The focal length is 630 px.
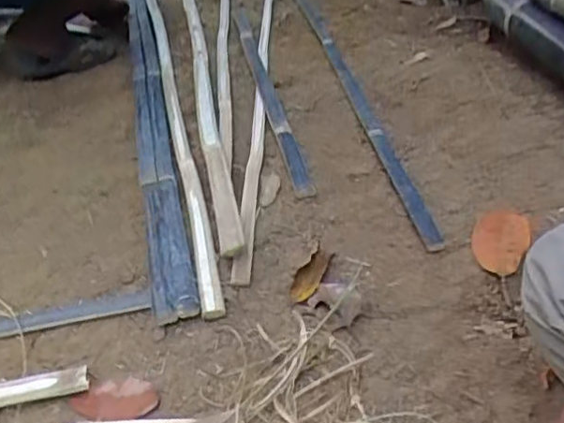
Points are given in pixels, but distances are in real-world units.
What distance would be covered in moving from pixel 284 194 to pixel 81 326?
370 millimetres

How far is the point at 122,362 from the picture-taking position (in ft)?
2.289

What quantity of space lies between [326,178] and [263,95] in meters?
0.405

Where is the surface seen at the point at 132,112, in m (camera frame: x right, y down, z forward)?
(-0.296, -0.196, 1.253)

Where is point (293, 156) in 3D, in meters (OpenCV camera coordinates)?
(0.020, -0.092, 1.068)

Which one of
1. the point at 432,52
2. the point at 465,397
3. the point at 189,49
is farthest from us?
the point at 189,49

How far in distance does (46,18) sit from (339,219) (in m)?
1.009

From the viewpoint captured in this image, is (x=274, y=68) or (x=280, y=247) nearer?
(x=280, y=247)

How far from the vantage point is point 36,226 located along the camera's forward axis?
37.44 inches

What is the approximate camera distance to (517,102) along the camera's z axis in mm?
1106

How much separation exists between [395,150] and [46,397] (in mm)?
654

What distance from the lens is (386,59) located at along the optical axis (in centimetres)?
138.6

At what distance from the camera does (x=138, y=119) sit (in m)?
1.230

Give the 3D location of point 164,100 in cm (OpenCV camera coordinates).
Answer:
(-25.2, -23.8, 135.3)

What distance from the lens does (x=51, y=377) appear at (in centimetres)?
65.3

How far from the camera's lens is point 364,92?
125.2 cm

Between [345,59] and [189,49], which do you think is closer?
[345,59]

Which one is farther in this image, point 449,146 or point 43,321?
point 449,146

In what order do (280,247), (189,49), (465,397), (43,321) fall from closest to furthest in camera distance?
1. (465,397)
2. (43,321)
3. (280,247)
4. (189,49)

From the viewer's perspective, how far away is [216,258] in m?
0.832

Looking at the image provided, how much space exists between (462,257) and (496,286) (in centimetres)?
5.4

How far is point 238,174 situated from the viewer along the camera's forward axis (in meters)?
1.032

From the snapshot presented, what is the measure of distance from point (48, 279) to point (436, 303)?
499 millimetres
